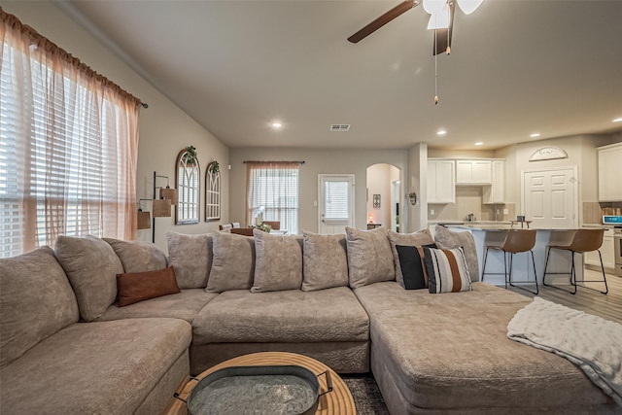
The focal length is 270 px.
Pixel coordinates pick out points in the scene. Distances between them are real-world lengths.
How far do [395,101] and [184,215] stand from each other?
356cm

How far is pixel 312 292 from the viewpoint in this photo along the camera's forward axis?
2.22 metres

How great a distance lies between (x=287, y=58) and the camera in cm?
267

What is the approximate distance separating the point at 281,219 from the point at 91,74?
4.65 meters

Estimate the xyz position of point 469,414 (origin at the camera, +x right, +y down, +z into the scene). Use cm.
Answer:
(71, 92, 118)

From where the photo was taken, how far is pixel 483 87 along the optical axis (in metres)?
3.30

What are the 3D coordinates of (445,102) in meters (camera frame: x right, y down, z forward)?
(1.91, -1.49, 3.77)

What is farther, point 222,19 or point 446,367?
point 222,19

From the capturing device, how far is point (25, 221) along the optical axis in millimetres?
1721

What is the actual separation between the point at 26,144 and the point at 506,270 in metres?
5.50

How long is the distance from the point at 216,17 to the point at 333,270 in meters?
2.29

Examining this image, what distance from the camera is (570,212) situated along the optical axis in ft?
18.1

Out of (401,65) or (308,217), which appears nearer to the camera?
(401,65)

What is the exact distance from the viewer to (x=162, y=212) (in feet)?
9.74

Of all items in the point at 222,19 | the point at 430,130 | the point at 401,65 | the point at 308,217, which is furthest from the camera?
the point at 308,217

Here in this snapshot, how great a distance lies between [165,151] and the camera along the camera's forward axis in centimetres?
358

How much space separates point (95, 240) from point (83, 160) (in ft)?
2.62

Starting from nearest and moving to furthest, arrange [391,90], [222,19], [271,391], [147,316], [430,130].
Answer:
[271,391]
[147,316]
[222,19]
[391,90]
[430,130]

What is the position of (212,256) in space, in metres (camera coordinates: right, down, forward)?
(-0.88, 0.43, 2.36)

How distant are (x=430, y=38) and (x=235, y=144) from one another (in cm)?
478

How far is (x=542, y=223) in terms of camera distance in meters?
5.90

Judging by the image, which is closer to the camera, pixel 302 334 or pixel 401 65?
pixel 302 334

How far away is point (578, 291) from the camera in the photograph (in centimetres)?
385
